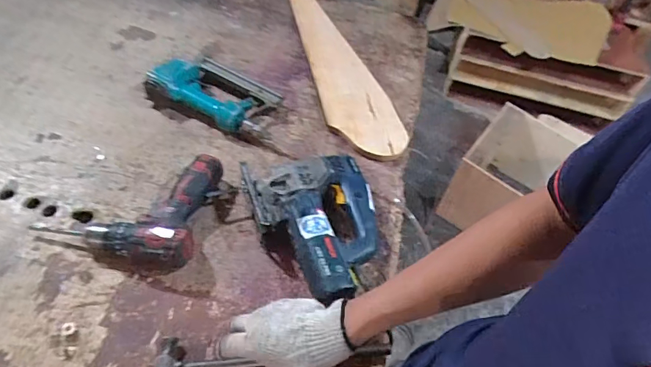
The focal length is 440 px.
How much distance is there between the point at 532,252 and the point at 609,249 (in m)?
0.21

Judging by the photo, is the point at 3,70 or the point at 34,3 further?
the point at 34,3

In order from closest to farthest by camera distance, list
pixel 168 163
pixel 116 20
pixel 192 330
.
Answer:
1. pixel 192 330
2. pixel 168 163
3. pixel 116 20

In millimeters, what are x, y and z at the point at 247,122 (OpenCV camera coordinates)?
(-147, -115, 828)

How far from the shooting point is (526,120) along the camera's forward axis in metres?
1.67

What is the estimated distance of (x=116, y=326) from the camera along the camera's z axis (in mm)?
597

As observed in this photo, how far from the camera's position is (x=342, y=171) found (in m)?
0.73

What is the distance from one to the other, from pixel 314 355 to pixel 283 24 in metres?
0.87

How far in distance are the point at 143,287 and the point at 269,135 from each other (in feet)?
1.15

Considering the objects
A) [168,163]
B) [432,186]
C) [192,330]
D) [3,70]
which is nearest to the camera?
[192,330]

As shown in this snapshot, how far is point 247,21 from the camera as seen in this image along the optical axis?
3.620ft

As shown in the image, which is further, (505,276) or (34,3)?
(34,3)

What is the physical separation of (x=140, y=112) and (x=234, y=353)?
21.24 inches

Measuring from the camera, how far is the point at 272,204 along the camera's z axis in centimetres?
68.8

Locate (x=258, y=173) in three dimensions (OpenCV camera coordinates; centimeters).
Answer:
(-11.9, -1.8, 78.9)

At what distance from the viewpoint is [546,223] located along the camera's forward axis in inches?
16.99

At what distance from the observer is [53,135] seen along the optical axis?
31.19 inches

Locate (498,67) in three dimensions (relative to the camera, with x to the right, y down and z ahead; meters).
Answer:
(0.734, -0.491, 1.875)

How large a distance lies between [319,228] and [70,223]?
1.271 ft

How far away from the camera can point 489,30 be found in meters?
1.82

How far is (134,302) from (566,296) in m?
0.56

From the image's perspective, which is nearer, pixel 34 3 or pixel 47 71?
pixel 47 71

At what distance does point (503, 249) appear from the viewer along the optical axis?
44.4 cm
